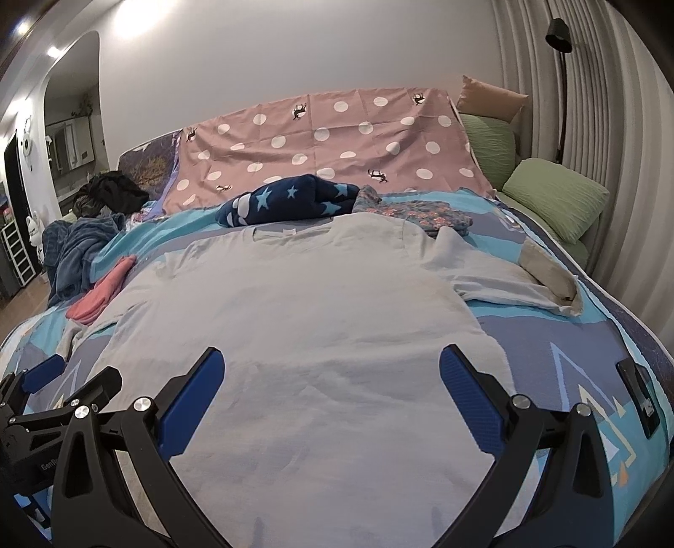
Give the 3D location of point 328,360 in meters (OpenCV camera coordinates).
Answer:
(-0.004, 0.075, 0.219)

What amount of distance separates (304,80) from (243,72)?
1.169 feet

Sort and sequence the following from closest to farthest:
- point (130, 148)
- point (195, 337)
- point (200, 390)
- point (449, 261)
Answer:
point (200, 390) < point (195, 337) < point (449, 261) < point (130, 148)

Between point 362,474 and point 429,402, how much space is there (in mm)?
77

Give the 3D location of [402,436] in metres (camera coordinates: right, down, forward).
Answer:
(0.050, 0.117, 0.155)

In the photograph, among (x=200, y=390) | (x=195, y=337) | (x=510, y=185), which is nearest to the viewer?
(x=200, y=390)

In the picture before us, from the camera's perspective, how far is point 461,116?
1032 mm

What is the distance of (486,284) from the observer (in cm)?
29.7

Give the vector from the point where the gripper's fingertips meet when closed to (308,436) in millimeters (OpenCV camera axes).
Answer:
(-18, 82, 34)

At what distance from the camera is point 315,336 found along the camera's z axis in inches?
9.73

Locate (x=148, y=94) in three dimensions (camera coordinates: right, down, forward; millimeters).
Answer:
(-1175, -1148, 1033)

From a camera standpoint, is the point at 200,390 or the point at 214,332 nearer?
the point at 200,390

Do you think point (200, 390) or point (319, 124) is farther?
point (319, 124)

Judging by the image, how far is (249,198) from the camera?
58.5 cm

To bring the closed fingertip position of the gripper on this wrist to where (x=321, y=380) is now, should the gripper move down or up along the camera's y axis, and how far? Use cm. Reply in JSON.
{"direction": "down", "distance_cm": 5.1}

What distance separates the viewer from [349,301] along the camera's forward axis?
0.948ft

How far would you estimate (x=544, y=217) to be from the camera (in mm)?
745

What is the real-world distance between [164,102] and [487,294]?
1.810m

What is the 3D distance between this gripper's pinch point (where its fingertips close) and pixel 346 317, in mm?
139

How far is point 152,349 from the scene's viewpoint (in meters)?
0.236

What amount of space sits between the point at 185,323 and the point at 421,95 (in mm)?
1388

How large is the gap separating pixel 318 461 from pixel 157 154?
157.5cm

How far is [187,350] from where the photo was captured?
23.7 centimetres

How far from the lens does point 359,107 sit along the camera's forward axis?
1062 mm

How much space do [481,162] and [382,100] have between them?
1.886 ft

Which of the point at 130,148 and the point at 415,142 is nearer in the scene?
the point at 415,142

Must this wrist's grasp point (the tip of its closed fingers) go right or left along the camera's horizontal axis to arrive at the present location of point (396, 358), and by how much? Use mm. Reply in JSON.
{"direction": "right", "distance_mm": 55}
